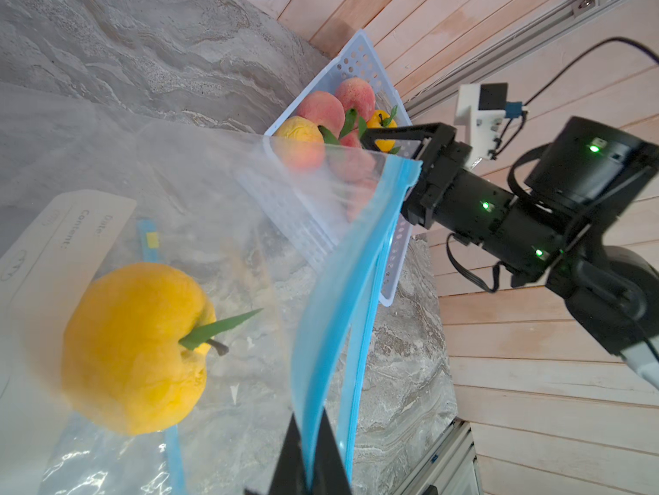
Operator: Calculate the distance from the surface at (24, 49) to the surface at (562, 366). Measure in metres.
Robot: 0.849
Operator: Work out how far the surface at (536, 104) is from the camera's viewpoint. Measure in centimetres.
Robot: 59.0
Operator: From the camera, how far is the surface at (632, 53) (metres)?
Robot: 0.516
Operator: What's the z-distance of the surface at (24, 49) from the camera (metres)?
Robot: 0.218
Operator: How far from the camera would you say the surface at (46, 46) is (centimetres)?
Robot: 22.8
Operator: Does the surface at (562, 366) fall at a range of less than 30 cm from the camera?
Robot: No.
